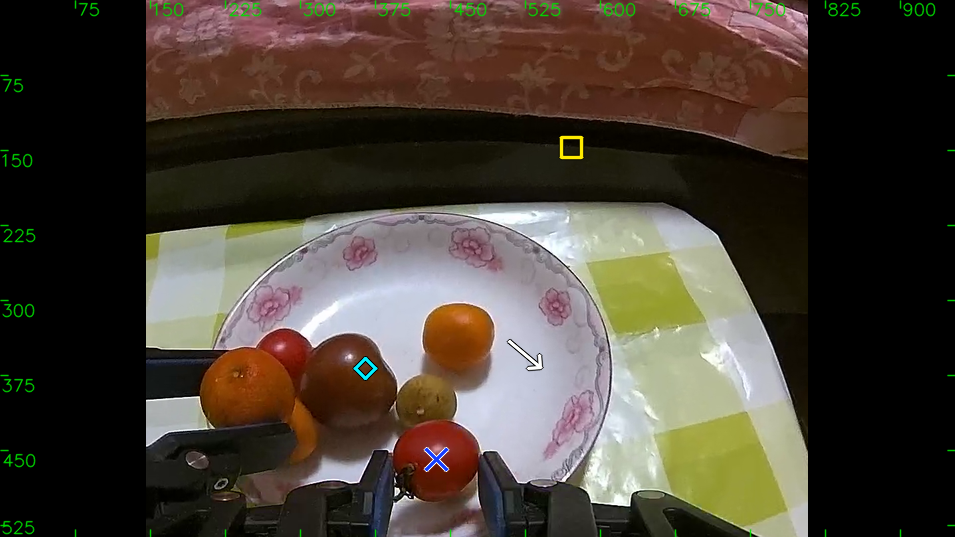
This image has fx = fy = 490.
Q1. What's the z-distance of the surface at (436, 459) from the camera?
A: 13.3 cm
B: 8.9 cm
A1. A

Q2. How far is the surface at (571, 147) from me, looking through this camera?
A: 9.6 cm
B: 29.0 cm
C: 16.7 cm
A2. B

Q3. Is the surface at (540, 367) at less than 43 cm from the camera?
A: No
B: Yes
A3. B

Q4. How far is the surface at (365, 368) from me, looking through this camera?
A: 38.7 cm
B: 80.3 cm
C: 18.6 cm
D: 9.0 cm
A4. C

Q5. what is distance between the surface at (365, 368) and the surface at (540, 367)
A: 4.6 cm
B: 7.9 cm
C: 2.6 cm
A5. B

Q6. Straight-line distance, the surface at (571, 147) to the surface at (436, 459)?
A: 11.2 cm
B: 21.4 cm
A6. B

